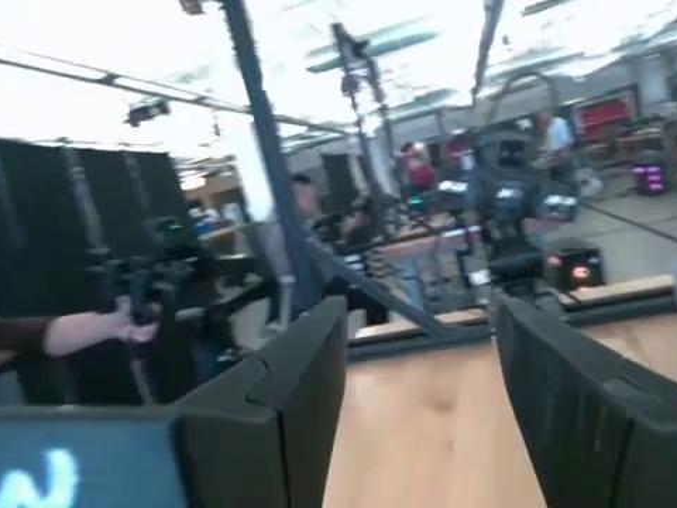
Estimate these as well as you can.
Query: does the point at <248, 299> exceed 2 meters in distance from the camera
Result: No
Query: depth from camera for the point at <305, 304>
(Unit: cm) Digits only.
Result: 82.6
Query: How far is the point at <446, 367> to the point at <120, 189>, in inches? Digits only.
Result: 102.4
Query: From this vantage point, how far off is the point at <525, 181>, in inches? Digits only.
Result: 23.6
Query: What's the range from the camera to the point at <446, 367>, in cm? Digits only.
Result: 69.8
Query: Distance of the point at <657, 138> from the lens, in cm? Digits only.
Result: 384.4
